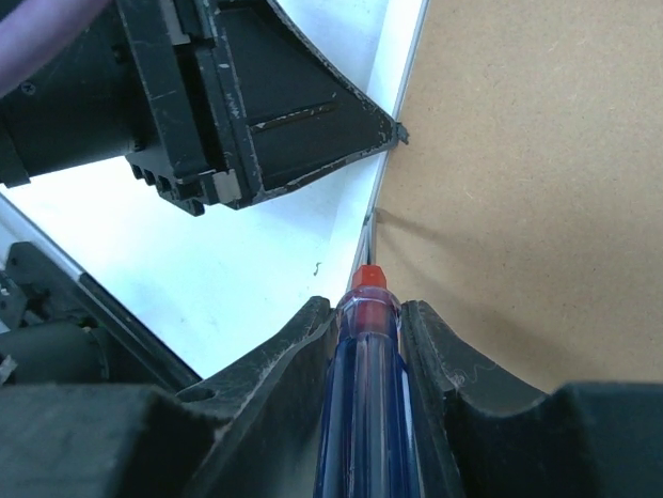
Between the spot at pixel (349, 234) and the spot at pixel (110, 341), the one closer to the camera is the spot at pixel (349, 234).
Of the spot at pixel (171, 235) and the spot at pixel (643, 348), the more distant from the viewpoint is the spot at pixel (171, 235).
A straight line from the spot at pixel (171, 235) to the spot at pixel (557, 251) would be 22.2 cm long.
Seen from the camera, the spot at pixel (363, 117) lies at a depth of 19.1 cm.
In camera coordinates, the spot at pixel (559, 380) has a depth of 18.8 cm.
The camera is separated from the spot at pixel (557, 251) by 18.4 cm.
